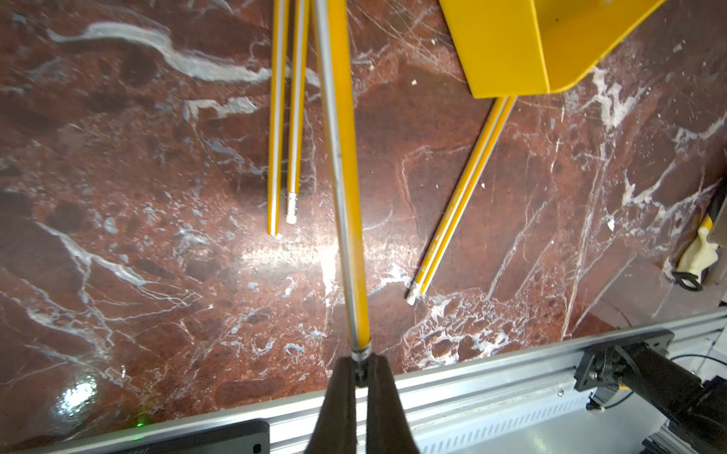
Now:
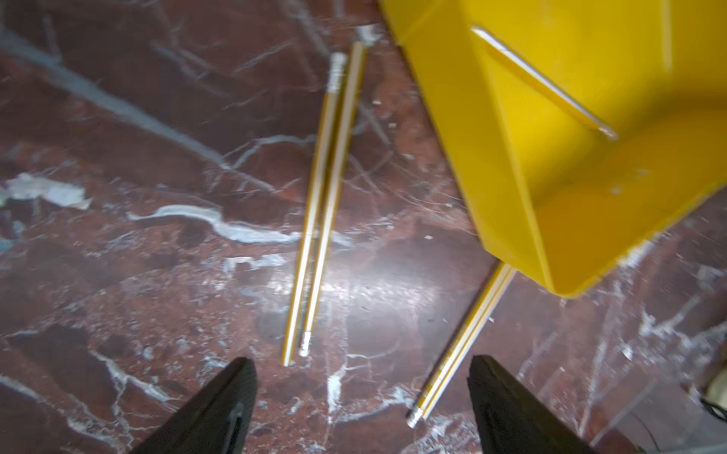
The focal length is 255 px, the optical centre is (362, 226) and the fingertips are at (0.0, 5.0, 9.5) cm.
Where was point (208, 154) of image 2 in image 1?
out of view
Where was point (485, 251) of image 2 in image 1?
[474, 100]
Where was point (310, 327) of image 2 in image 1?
[294, 193]
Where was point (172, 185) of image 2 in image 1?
out of view
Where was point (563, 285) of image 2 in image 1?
[557, 78]
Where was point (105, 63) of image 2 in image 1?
out of view
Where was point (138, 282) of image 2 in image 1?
[80, 130]
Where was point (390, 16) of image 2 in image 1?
out of view
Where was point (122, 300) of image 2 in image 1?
[65, 156]
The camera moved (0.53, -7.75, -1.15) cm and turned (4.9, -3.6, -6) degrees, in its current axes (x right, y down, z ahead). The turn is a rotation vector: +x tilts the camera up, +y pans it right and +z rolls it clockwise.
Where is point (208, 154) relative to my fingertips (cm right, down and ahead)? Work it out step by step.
In image 1: out of view, so can't triangulate
Depth by eye ≈ 14.0 cm
Right of the camera ≈ -8.4 cm
Down from the camera ≈ -3.7 cm
From the fingertips = (right, down, depth) - fingertips = (-8.4, -3.7, 14.0) - (0.0, 5.0, 9.5) = (-8.4, -8.7, 4.5) cm
If I closed now, would that point be between the fingertips? no
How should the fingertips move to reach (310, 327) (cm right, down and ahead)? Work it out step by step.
In image 1: (294, 193)
Lens distortion: small
Without the rotation = (294, 193) rotated by (-4.9, 3.6, 6) degrees = (314, 209)
Shift in y = 209 - 327 = -118 px
Pixels from centre = 209 - 226 = -17 px
Depth = (focal length * move down - pixels from centre * move ahead) / shift = (255 * (-7.75) - (-17) * (-1.15)) / (-118) = (-1976.25 - 19.55) / (-118) = -1995.8 / (-118) = 16.9 cm
Right of the camera ≈ -3.4 cm
Down from the camera ≈ 6.3 cm
From the fingertips = (right, down, depth) - fingertips = (-3.4, 6.3, 16.9) - (0.0, 5.0, 9.5) = (-3.4, 1.3, 7.4) cm
If I closed now, would that point be between the fingertips? no
